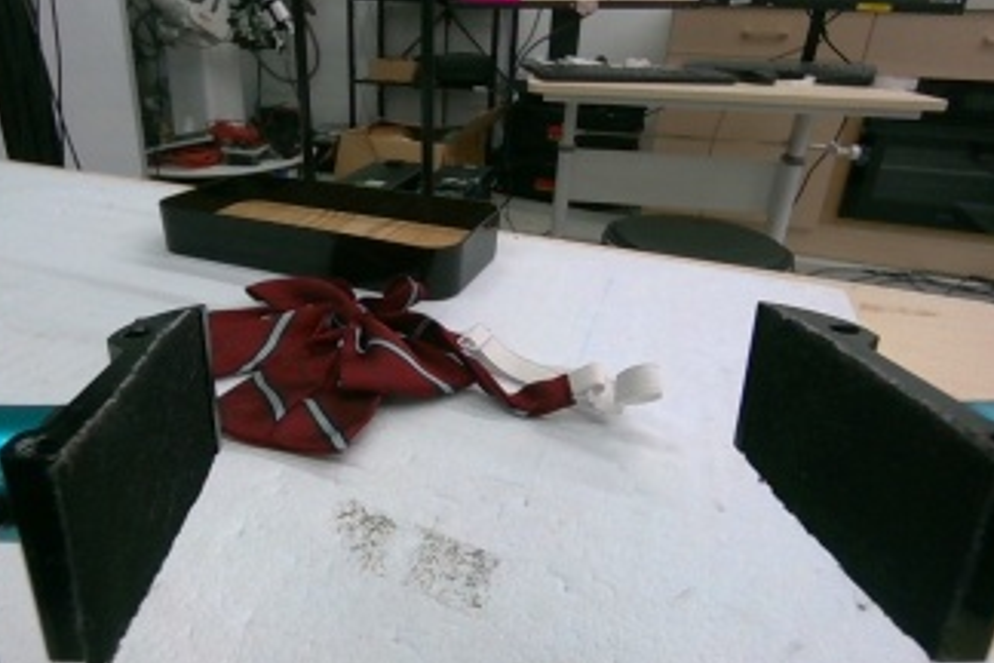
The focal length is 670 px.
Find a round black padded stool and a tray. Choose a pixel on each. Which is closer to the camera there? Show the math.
Round black padded stool: pixel (694, 237), depth ≈ 117.7 cm
Tray: pixel (427, 250), depth ≈ 34.1 cm
Compare the depths: 34.1 < 117.7
Closer: tray
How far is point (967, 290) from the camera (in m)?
2.164
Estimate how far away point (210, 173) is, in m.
2.851
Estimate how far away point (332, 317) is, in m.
0.307
